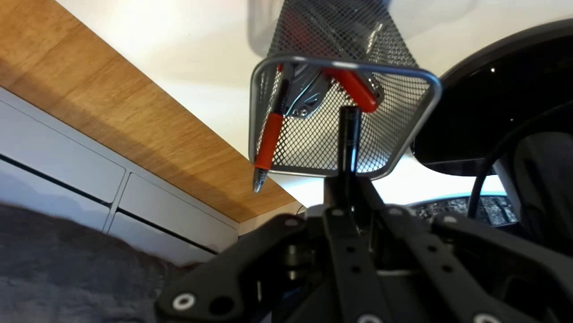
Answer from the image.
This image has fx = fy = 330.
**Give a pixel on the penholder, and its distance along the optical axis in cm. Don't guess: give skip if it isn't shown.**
(313, 147), 24.5 centimetres

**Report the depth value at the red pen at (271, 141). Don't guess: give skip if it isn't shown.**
about 21.3 centimetres

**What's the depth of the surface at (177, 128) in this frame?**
about 148.5 centimetres

